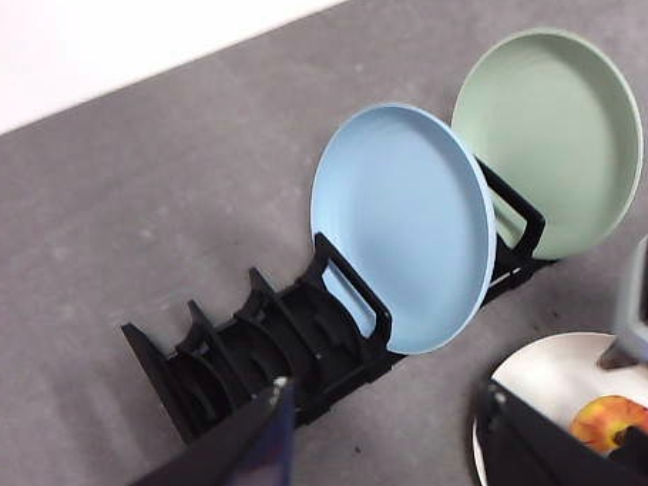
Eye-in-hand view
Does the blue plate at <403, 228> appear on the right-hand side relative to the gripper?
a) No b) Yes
b
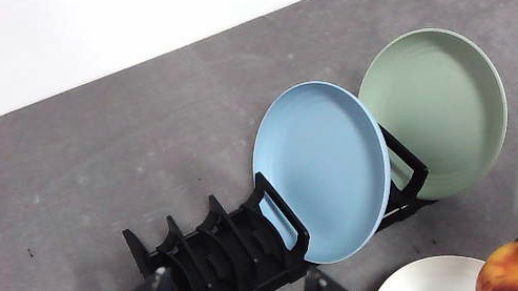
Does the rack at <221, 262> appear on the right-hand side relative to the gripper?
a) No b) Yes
a
